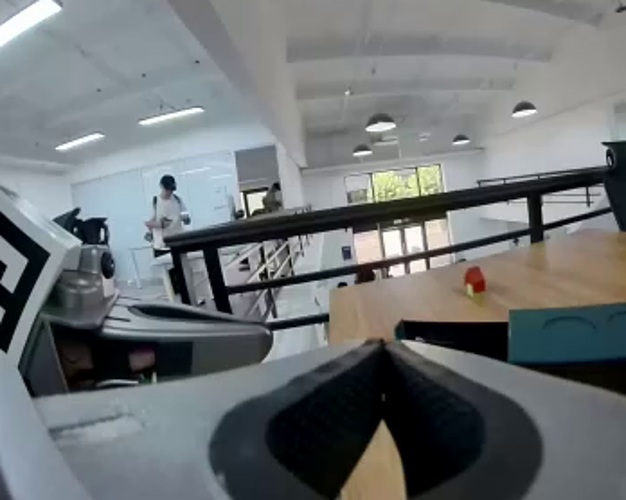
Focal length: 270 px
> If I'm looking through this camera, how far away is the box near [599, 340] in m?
0.23
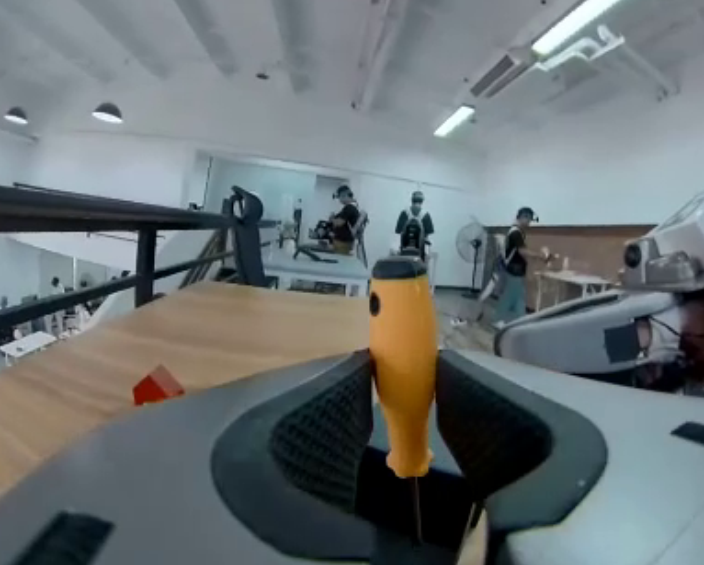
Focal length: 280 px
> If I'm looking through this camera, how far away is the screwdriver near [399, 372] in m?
0.10
